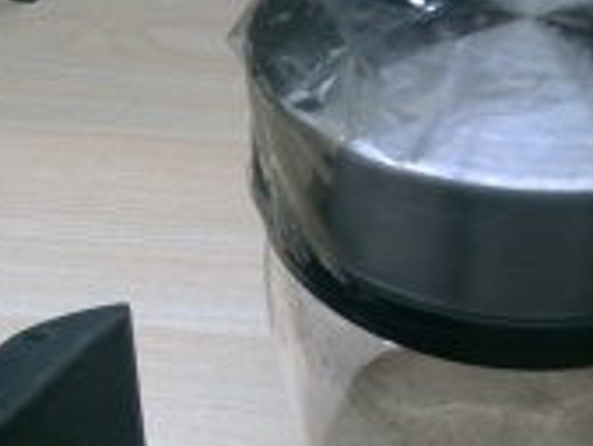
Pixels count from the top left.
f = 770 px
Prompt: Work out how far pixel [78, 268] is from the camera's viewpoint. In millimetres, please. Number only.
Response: 183

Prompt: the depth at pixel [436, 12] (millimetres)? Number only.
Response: 62

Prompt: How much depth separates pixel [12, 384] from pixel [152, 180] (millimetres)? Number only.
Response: 137

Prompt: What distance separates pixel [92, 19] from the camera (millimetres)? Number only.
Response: 283

